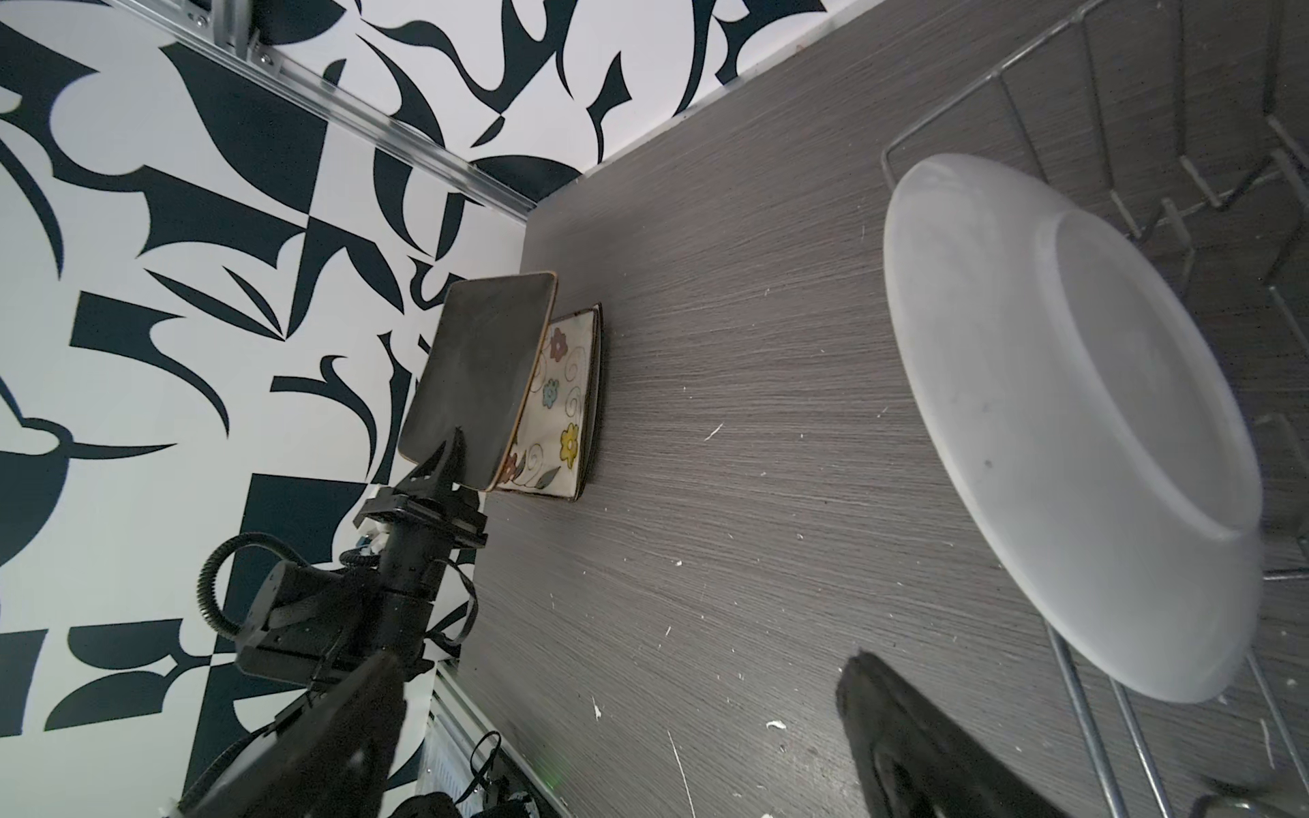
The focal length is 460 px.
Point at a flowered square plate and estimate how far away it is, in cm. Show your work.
Position in the image: (547, 458)
Opposite edges: (536, 493), (597, 304)
Apparent size = √((597 - 536)² + (493 - 304)²) = 199 px
True size ≈ 22.6 cm
Depth = focal length × true size / apparent size = 460 × 22.6 / 199 = 52.2 cm
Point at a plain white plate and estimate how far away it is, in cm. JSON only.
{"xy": [1079, 410], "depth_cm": 12.6}
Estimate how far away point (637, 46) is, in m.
0.49
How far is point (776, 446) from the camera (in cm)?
36.9
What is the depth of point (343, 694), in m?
0.07
